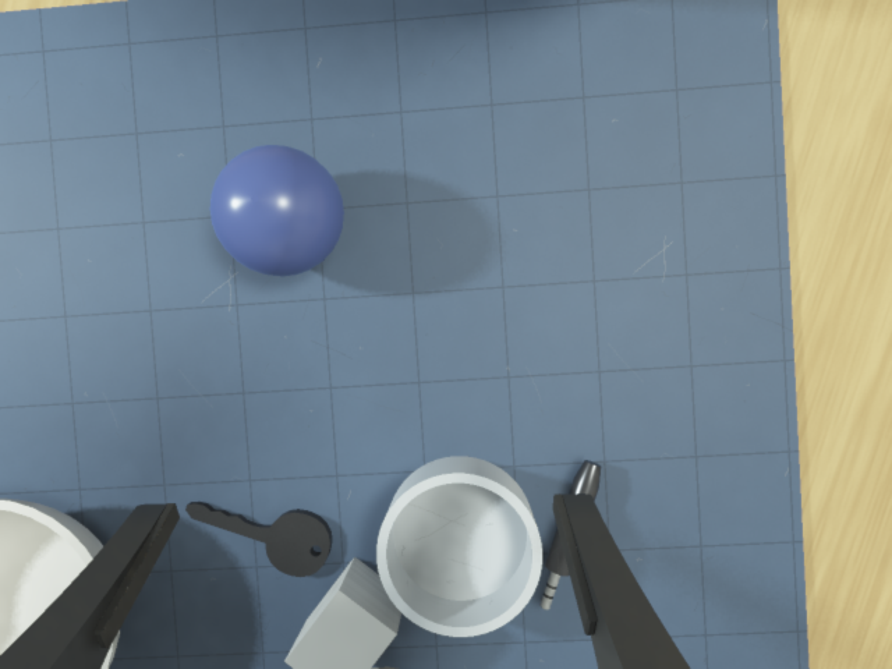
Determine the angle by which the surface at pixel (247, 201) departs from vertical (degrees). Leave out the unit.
82
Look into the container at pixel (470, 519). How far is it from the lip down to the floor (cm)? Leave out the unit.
1.6
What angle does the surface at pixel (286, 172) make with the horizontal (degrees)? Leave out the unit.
35
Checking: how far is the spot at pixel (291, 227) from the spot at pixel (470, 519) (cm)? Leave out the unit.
11.1
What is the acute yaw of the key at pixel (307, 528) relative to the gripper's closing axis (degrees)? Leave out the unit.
28
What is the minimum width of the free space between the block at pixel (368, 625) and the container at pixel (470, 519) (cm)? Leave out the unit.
0.5
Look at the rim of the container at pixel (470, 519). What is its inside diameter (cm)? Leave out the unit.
4.5
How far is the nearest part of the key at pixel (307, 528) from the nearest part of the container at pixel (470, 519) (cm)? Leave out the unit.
1.9
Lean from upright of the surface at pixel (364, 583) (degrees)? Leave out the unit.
0
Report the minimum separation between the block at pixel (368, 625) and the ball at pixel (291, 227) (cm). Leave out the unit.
9.9
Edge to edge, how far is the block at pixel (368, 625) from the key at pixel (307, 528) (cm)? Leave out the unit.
0.7
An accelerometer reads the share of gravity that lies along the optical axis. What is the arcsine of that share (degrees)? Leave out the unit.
87
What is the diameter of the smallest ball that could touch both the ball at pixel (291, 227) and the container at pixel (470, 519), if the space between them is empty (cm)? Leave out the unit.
7.5
